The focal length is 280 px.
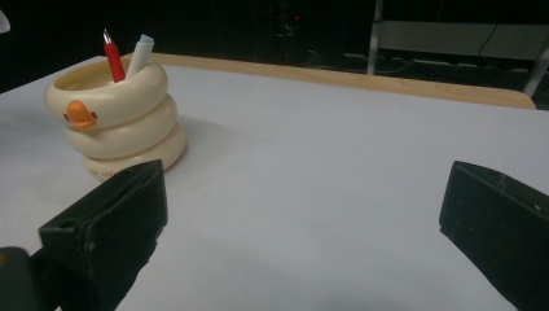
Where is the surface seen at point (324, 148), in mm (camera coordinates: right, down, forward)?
(54, -8, 299)

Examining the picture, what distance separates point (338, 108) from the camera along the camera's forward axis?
1.181 feet

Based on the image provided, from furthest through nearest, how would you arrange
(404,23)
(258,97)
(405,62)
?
(405,62)
(404,23)
(258,97)

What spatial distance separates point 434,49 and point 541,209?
1.72 m

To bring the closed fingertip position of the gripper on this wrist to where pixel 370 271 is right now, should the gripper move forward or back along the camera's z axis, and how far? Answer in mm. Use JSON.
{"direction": "forward", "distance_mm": 78}

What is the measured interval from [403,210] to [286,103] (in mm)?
212

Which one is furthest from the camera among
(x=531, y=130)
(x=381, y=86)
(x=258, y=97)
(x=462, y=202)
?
(x=381, y=86)

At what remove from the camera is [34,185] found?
289mm

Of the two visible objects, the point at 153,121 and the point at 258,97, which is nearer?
the point at 153,121

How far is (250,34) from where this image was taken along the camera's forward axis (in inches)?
60.10

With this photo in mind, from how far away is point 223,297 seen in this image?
0.18 metres

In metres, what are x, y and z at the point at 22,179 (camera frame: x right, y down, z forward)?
(-0.269, 0.025, 0.299)

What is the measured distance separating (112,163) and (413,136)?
0.30 metres

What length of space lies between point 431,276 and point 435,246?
0.03 m

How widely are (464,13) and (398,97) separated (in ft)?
4.72

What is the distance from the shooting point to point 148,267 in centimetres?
20.5

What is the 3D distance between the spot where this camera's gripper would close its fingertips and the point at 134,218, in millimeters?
62

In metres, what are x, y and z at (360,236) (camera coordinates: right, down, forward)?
(0.066, 0.061, 0.212)

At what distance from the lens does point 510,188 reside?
68mm

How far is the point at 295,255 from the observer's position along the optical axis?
20.4 cm

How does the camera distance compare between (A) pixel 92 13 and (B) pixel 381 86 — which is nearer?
(B) pixel 381 86

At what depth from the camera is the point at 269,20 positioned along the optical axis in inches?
63.46

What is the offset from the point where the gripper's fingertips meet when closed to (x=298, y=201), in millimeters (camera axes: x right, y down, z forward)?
(13, 31, 132)

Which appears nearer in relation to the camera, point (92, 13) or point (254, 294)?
point (254, 294)

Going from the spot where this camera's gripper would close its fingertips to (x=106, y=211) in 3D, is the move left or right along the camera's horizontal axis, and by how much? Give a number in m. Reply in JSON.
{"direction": "left", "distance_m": 0.045}

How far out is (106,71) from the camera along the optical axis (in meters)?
0.29

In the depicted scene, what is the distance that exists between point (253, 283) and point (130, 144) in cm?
15.8
